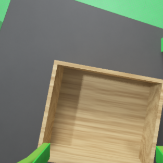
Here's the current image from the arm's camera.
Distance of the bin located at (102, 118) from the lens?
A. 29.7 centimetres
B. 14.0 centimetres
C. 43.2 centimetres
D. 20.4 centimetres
A.
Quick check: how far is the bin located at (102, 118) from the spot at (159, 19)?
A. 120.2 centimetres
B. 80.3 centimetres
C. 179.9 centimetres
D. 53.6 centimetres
B.
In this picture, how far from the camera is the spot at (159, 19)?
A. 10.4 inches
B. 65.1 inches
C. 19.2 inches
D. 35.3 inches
D.
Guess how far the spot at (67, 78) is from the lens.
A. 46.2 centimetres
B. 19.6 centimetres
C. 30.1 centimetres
C.
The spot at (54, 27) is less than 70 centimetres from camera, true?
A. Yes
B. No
A.
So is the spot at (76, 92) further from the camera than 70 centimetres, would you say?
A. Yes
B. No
B.
